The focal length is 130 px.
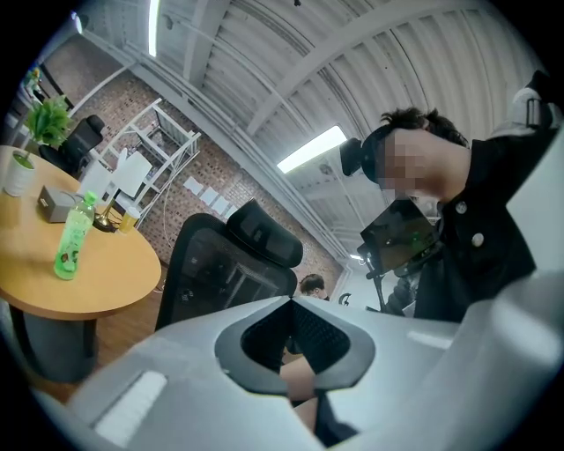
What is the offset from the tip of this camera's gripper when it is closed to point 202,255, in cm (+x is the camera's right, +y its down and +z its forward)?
(-24.6, 2.7, 23.0)

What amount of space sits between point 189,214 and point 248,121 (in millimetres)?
2006

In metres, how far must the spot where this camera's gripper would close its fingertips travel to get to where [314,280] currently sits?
1.272

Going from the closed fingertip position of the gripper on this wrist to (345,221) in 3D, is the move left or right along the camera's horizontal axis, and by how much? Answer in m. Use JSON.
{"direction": "right", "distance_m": 1.470}

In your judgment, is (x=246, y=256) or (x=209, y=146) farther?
(x=209, y=146)

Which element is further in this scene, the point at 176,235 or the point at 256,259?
the point at 176,235

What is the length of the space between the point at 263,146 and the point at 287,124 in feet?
2.758

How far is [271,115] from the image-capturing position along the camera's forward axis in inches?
68.64

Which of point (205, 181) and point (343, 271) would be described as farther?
point (343, 271)

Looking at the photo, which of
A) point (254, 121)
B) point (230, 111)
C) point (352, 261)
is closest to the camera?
point (254, 121)

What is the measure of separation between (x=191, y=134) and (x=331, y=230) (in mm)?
3493

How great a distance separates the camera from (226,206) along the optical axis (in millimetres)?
2337

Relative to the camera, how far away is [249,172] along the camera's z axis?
2.501m

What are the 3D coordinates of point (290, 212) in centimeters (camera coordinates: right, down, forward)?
(10.8, -35.4, 309.1)

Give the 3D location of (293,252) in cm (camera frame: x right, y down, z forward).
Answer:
(3.5, 10.5, 55.9)

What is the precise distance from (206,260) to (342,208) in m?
2.899

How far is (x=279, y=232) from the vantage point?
53.7cm

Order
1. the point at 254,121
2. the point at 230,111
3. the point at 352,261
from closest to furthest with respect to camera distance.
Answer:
the point at 254,121 → the point at 230,111 → the point at 352,261

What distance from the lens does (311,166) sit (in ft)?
7.574

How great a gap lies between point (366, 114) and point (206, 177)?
2572mm

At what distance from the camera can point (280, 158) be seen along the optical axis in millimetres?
2514

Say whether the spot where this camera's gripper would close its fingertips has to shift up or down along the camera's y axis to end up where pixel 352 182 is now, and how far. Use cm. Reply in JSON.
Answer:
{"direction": "up", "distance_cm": 78.5}

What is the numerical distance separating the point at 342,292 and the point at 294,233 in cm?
253.3

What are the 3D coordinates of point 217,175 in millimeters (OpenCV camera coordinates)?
(-1257, -959, 2199)

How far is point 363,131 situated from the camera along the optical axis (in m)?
1.323

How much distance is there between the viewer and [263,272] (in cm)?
49.2

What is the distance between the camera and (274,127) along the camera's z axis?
6.327ft
